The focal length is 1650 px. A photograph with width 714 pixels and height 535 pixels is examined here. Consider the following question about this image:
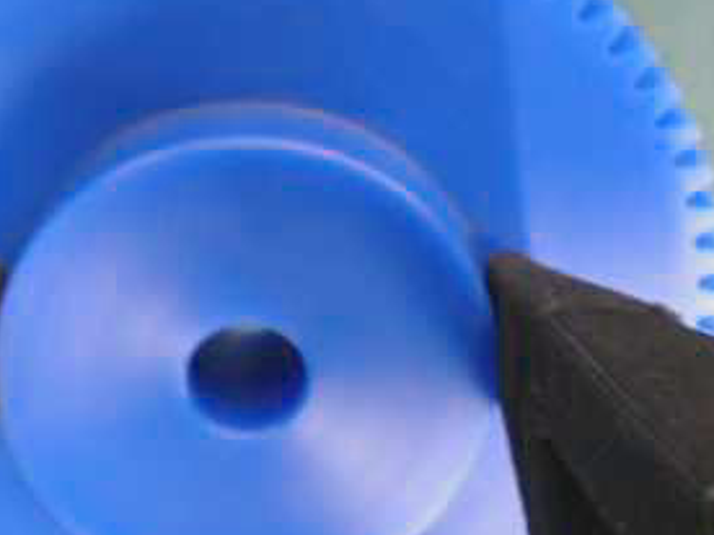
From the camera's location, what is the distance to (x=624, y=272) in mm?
171

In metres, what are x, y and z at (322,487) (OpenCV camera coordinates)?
(-0.003, 0.021, 0.161)

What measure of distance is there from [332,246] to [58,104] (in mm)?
32

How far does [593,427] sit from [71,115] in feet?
0.210

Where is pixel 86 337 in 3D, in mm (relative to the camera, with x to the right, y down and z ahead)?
(-25, 7, 155)

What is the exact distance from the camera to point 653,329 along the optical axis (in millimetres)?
133

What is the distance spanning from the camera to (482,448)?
0.544ft

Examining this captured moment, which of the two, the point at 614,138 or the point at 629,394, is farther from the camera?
the point at 614,138

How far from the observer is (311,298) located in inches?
6.15

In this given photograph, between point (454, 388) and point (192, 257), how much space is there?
2.8 centimetres

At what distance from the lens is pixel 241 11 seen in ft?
0.524

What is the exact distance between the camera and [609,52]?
0.165 meters

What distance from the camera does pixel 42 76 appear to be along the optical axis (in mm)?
161

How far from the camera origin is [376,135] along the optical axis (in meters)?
0.159

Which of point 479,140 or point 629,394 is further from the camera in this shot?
point 479,140

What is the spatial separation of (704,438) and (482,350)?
4.9cm

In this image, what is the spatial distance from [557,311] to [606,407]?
0.019 meters

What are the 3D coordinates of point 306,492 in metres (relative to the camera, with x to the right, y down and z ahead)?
(-0.005, 0.022, 0.161)

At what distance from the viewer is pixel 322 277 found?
15.5 cm

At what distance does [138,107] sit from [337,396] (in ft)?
0.114
